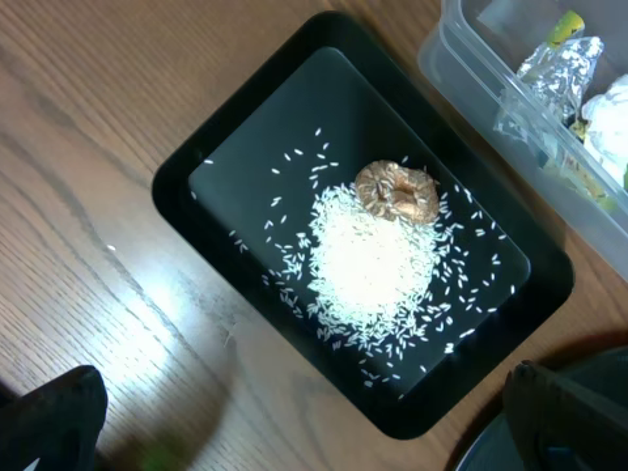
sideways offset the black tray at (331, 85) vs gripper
right: 1.9 cm

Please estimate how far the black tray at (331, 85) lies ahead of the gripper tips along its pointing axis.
26.8 cm

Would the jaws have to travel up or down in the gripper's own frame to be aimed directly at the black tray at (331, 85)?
up

